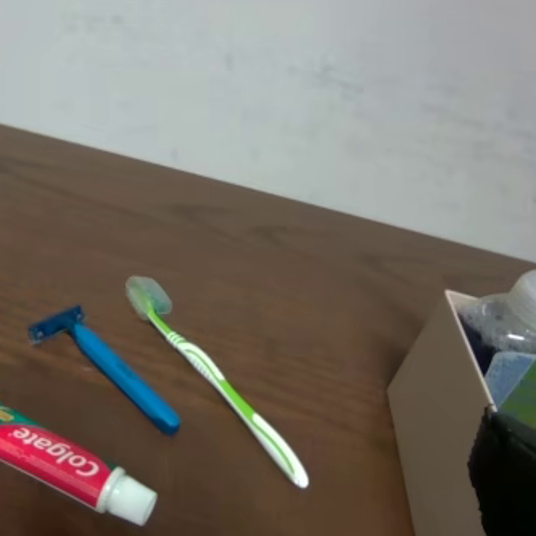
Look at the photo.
- end effector lateral offset to the blue razor @ 68,321: 3.8 inches left
- the green toothbrush @ 150,300 fingertip range: 11.4 inches
- camera-to-blue razor @ 68,321 distance: 13.6 inches
